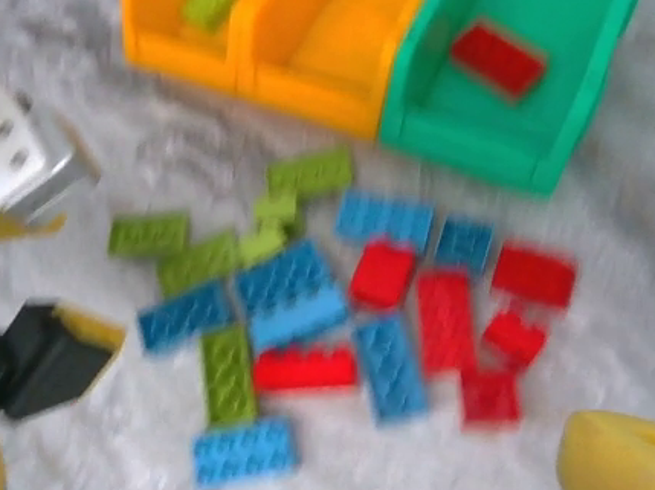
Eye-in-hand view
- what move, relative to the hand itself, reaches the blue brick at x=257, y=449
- The move is 11 mm to the left, 214 mm down and 204 mm forward.
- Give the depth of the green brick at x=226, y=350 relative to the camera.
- Depth: 400 mm.
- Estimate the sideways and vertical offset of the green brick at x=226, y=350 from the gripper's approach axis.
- To line the gripper up with the green brick at x=226, y=350 in its own frame, it should move 32 mm to the left and 177 mm down.
